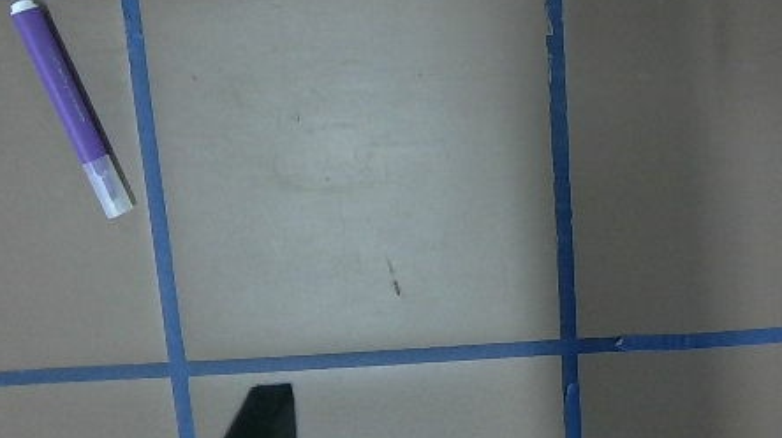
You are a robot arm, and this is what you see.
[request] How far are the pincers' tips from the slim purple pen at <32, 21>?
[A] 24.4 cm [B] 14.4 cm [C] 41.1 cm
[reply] C
